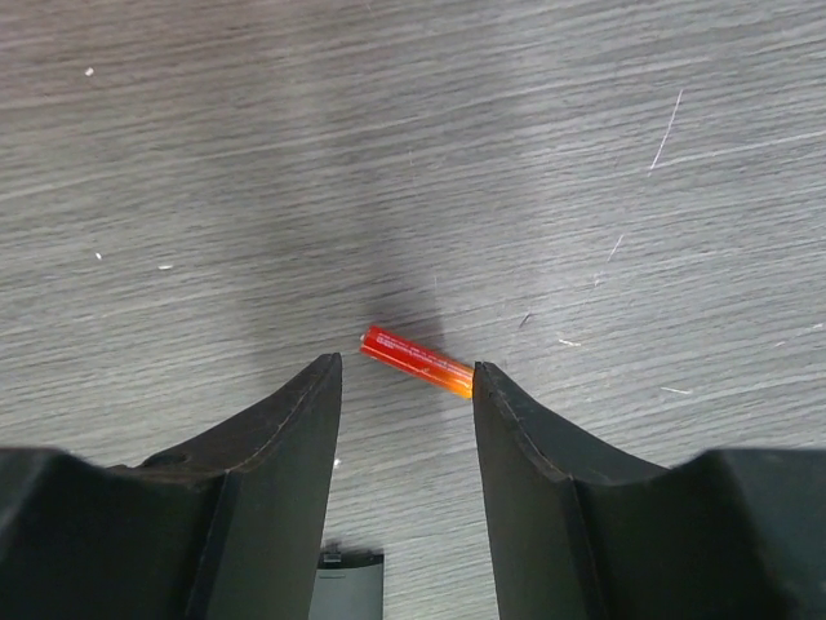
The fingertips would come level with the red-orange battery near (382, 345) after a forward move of 1.7cm.
